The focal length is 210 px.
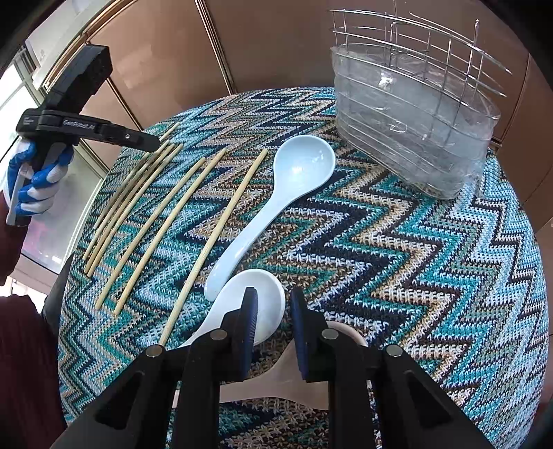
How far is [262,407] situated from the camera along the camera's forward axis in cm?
10.1

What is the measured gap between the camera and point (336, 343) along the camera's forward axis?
0.071 metres

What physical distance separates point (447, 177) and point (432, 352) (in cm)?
13.1

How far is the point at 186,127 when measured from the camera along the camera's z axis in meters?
0.258

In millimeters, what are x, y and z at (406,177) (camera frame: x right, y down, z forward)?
(112, -53, 148)

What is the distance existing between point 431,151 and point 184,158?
0.248 metres

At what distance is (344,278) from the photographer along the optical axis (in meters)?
0.132

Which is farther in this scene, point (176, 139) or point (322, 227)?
point (176, 139)

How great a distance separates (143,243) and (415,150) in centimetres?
24.7

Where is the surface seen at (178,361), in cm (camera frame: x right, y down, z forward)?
(-3.5, 4.5, 6.3)

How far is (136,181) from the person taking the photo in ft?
0.732

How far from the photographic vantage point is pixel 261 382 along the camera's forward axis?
10.3cm

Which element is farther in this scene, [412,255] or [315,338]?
[412,255]

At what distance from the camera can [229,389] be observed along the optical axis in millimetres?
104

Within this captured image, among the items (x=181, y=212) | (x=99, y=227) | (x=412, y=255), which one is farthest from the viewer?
(x=99, y=227)

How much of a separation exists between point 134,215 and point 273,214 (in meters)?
0.159

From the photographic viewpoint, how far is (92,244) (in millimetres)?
194

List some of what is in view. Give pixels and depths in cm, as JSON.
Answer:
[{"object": "pale blue ceramic spoon", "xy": [277, 193], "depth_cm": 16.3}, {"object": "white ceramic spoon", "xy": [270, 305], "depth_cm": 11.9}, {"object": "knitted zigzag cloth", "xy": [415, 276], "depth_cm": 12.2}, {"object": "beige spoon", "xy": [287, 376], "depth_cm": 10.1}]
